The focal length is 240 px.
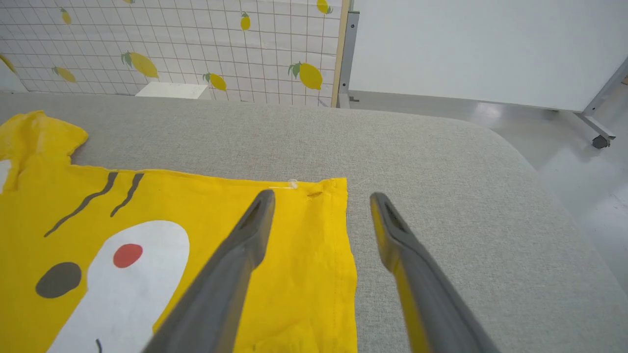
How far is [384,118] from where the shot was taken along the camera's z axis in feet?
1.319

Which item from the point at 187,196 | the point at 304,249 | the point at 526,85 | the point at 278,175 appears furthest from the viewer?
the point at 526,85

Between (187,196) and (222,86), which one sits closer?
(187,196)

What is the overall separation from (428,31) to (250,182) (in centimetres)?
95.4

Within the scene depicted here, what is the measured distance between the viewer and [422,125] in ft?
1.295

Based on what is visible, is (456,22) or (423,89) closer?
(456,22)

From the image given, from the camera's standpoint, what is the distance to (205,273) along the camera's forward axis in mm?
65

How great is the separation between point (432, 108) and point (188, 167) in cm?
108.7

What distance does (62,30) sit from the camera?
2.462 feet

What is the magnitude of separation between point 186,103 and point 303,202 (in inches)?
11.21

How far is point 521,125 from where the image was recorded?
1050 mm

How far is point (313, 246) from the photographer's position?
206mm

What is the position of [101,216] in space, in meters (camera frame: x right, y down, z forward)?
(-0.199, 0.038, 0.221)

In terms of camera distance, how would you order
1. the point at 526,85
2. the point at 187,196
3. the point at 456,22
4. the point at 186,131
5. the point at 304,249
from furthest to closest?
the point at 526,85 → the point at 456,22 → the point at 186,131 → the point at 187,196 → the point at 304,249

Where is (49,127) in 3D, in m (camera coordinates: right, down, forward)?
(-0.320, -0.059, 0.277)

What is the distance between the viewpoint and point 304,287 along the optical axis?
0.187m

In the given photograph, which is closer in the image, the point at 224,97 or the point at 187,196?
the point at 187,196

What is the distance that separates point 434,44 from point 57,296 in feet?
3.778

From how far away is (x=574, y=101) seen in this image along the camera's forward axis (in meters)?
1.033

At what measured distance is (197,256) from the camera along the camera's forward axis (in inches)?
8.03

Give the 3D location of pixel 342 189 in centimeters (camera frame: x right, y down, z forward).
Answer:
(2.9, 1.4, 25.0)

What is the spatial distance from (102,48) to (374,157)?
1023 millimetres

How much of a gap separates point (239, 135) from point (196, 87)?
68.6 cm
